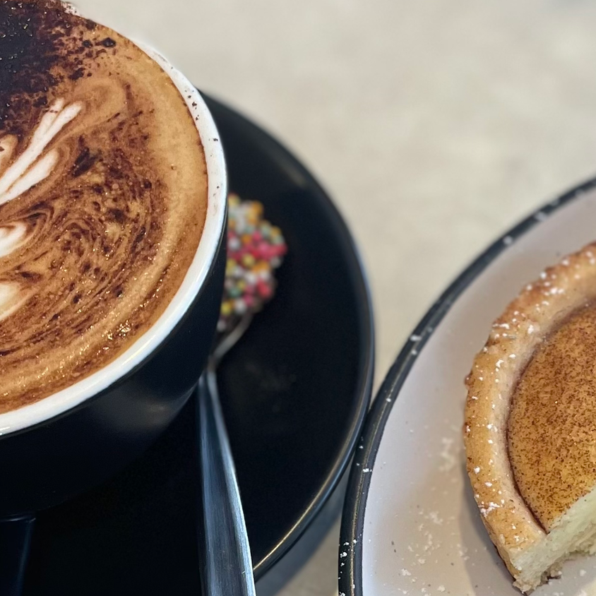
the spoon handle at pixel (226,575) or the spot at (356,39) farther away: spot at (356,39)
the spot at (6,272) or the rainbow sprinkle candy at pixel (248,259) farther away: rainbow sprinkle candy at pixel (248,259)
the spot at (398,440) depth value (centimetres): 32.0
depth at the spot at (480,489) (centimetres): 31.4
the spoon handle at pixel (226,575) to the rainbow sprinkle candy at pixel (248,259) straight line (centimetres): 6.9
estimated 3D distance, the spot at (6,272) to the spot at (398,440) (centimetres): 7.7
